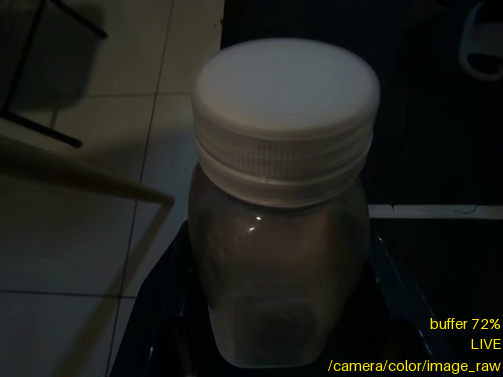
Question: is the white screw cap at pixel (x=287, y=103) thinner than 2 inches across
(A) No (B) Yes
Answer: (B) Yes

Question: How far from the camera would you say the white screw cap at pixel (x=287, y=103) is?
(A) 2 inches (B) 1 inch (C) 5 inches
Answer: (A) 2 inches

